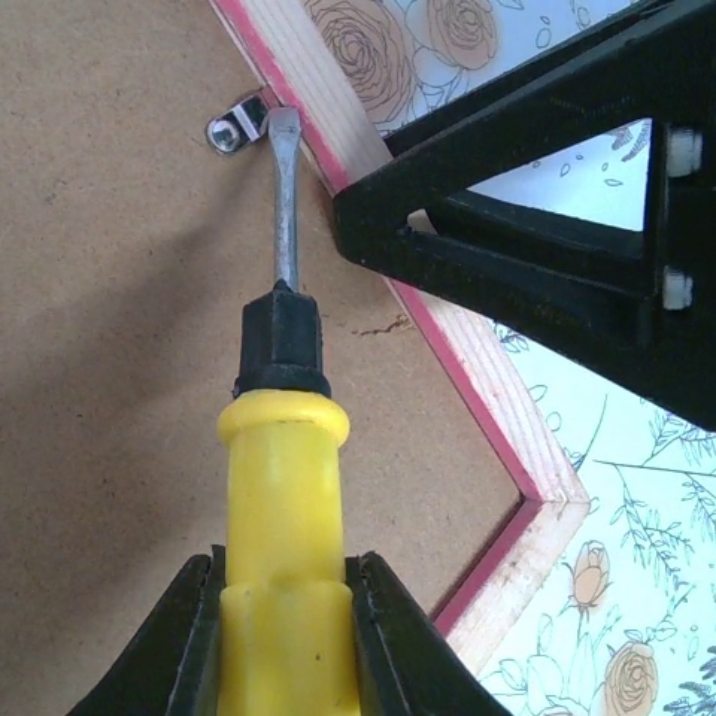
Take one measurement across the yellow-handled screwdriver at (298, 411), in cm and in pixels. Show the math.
True span ≈ 1.7 cm
Edge pixels: (223, 411), (343, 411)
Span in the image = 343 - 223 = 120 px
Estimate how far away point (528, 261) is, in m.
0.129
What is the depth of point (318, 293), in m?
0.137
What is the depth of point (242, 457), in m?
0.087
